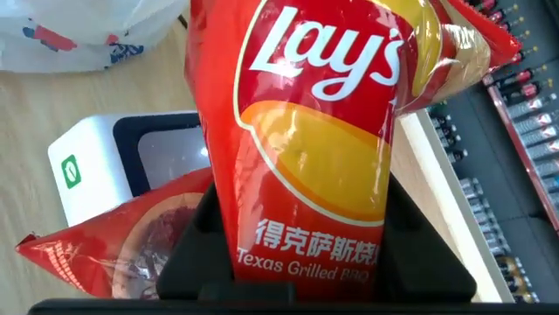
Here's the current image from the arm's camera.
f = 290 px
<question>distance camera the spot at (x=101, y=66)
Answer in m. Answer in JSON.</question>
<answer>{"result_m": 0.216}</answer>
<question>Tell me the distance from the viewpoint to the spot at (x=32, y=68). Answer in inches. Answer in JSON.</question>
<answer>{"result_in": 7.1}</answer>
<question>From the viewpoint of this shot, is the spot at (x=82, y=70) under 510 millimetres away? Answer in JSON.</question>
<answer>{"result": true}</answer>
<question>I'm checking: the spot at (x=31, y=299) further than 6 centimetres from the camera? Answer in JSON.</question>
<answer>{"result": true}</answer>
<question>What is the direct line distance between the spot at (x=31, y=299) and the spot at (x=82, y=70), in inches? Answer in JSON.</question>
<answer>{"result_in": 6.0}</answer>
